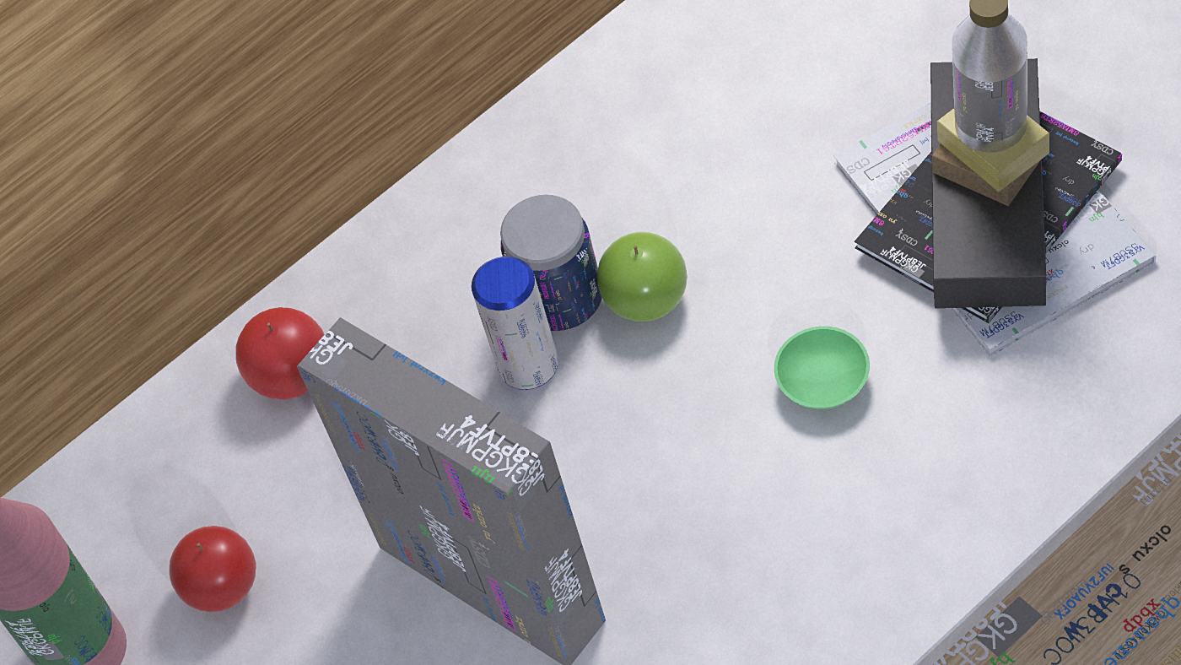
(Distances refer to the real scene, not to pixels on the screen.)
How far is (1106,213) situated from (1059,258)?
0.061 metres

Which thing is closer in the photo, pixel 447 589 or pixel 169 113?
pixel 447 589

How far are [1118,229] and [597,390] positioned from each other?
18.36 inches

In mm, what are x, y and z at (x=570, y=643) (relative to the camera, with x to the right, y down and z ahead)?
(-16, 246, 2000)

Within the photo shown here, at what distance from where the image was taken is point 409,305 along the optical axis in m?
2.234

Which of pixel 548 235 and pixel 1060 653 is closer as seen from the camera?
pixel 548 235

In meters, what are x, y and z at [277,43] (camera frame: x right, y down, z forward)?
(-0.322, -0.298, 2.598)

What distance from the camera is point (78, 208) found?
2.538m

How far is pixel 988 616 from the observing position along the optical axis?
9.795ft

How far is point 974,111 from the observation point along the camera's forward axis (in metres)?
2.042

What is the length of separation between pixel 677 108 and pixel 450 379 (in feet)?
1.117

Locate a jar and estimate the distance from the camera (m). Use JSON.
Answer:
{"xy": [555, 256], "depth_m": 2.107}

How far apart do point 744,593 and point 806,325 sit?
25.9 cm

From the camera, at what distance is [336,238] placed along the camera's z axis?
2285mm

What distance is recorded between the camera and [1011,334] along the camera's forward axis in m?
2.115

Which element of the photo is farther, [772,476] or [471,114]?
[471,114]

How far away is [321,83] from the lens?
268.7 cm

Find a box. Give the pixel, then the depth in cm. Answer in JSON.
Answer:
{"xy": [456, 490], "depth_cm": 184.7}

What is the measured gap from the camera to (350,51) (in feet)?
8.818
